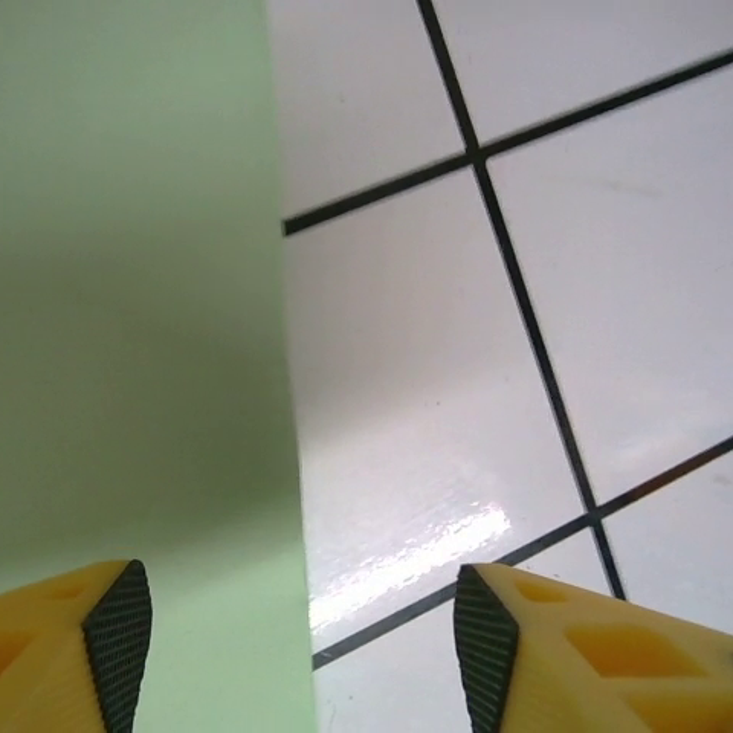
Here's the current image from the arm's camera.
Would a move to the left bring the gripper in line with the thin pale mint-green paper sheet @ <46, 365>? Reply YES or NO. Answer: YES
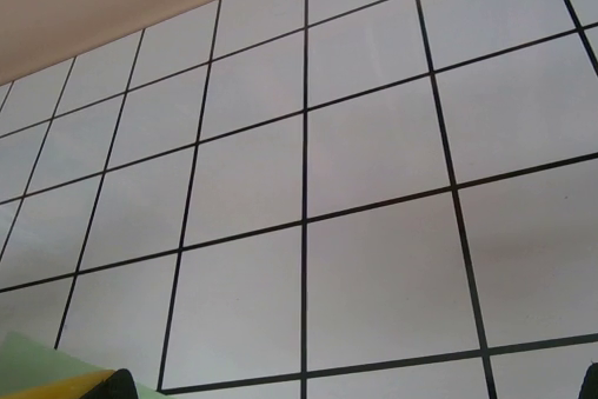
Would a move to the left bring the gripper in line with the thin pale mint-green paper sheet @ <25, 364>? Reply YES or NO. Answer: YES
